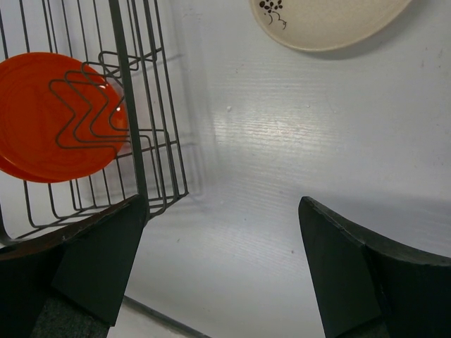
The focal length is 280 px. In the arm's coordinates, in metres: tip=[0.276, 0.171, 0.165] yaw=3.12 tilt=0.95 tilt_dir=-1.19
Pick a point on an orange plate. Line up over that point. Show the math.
Orange plate: at (47, 112)
Spot straight below the gripper: (292, 187)
Error right in the image ≈ -0.267 m
Error up in the image ≈ 0.084 m
Image right, in the arm's axes = (cos(yaw), sin(yaw)) = (cos(3.12), sin(3.12)) = (-1.000, 0.022)
Image up, in the arm's axes = (-sin(yaw), cos(yaw)) = (-0.022, -1.000)
Move = error right * image right + error up * image up = -0.267 * (-1.000, 0.022) + 0.084 * (-0.022, -1.000) = (0.265, -0.090) m
New position = tip + move = (0.276, 0.171) + (0.265, -0.090) = (0.541, 0.081) m
Length of the move = sqrt(0.265^2 + (-0.090)^2) = 0.280 m
Lined up before moving (within 0.02 m)? 0.280 >= 0.02, so no
